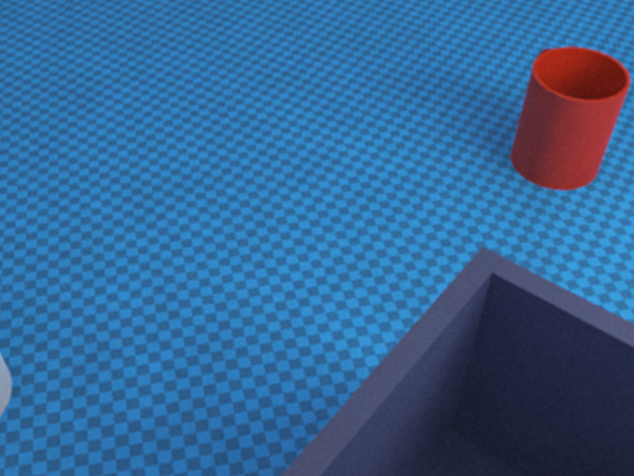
| the surface at (x=224, y=209) ↔ the surface at (x=278, y=363) distance | 17.4 centimeters |
| the surface at (x=51, y=56) ↔ the surface at (x=472, y=368) distance | 61.4 centimeters |
| the surface at (x=568, y=82) ↔ the surface at (x=350, y=436) distance | 49.0 centimeters |
| depth excess of the surface at (x=51, y=56) over the surface at (x=502, y=268) | 43.8 centimeters |
| lens-to-surface at (x=472, y=368) distance | 48.9 centimeters |
| the surface at (x=278, y=363) depth | 58.7 centimeters |
| the surface at (x=224, y=209) depth value | 70.1 centimeters |
| farther target (the surface at (x=568, y=82), the surface at (x=350, y=436)) | the surface at (x=568, y=82) |
